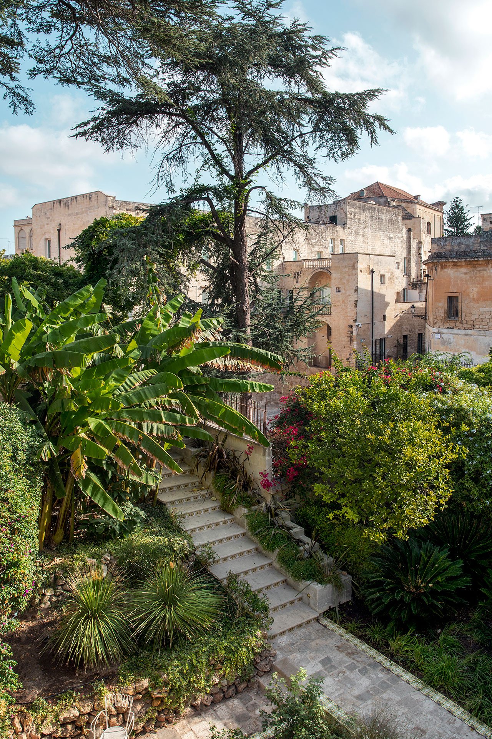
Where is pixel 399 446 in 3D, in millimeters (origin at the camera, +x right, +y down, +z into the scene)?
(2377, 1184, 7887)

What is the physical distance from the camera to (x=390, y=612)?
8117 mm

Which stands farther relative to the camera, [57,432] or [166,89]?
[166,89]

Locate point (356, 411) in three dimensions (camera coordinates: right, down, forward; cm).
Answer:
(187, 71, 866)

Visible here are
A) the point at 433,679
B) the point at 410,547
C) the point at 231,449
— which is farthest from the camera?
the point at 231,449

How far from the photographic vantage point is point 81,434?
740 cm

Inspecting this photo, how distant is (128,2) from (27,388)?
872 centimetres

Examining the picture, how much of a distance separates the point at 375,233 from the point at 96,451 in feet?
115

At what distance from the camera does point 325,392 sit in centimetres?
985

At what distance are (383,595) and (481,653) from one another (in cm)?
154

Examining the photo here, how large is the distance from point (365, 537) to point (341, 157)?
1018 centimetres

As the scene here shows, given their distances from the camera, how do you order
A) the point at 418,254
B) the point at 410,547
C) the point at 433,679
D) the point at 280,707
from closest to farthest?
the point at 280,707 → the point at 433,679 → the point at 410,547 → the point at 418,254

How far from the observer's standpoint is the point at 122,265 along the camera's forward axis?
11680 mm

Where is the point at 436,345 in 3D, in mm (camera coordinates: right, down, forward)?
(10211, -1265, 27328)

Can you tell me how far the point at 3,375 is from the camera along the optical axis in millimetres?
8102

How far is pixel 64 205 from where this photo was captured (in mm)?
28406

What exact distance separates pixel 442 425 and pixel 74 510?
6634 millimetres

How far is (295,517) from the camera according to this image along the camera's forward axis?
10250mm

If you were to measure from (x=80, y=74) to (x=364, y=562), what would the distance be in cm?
1232

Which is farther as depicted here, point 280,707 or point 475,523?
point 475,523

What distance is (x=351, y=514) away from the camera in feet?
26.4

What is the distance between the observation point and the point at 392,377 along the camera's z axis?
998cm

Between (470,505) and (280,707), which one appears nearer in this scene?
(280,707)
